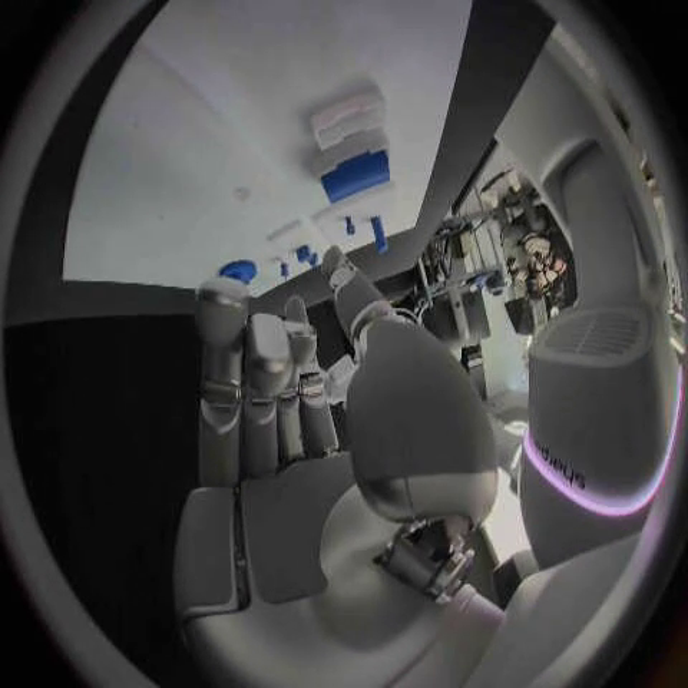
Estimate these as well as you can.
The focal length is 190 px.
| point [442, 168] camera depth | 189 mm |
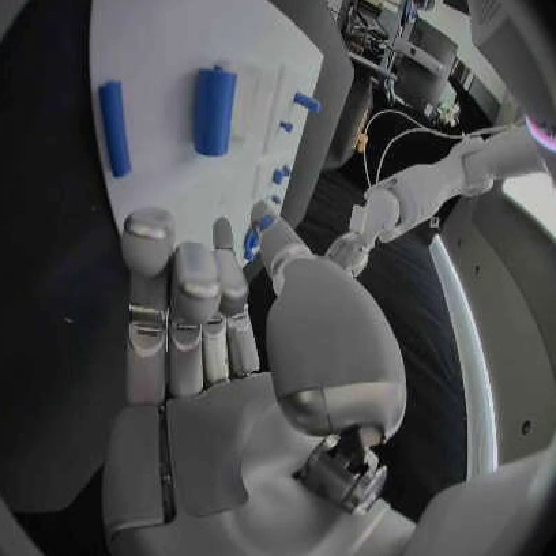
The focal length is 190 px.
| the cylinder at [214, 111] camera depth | 109 mm |
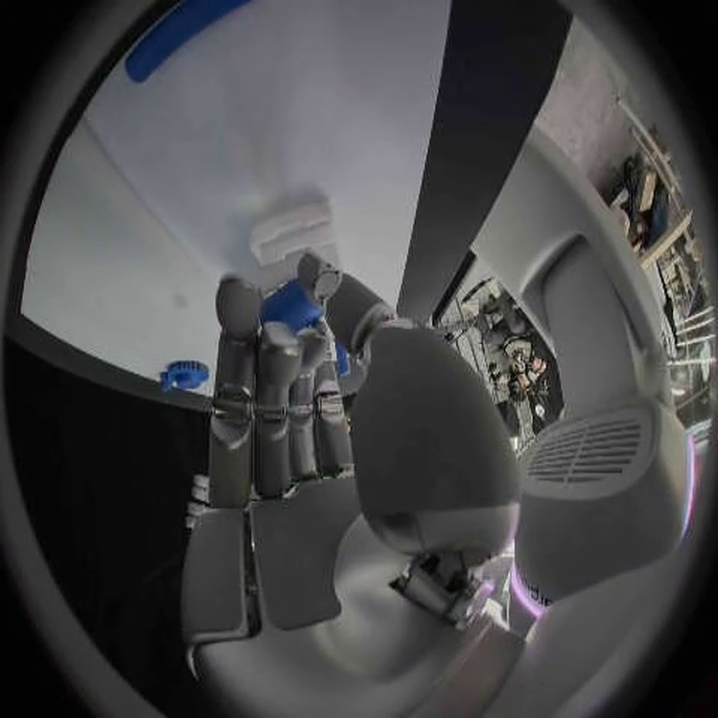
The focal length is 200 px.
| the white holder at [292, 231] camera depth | 125 mm |
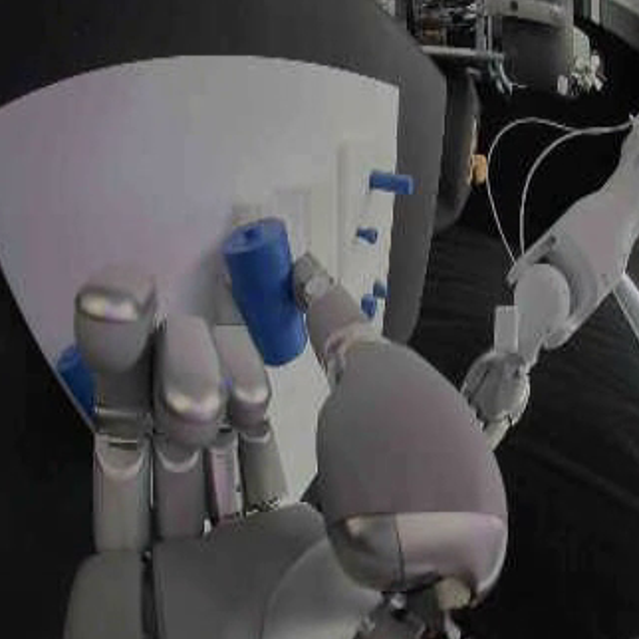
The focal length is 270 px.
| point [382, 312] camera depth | 426 mm |
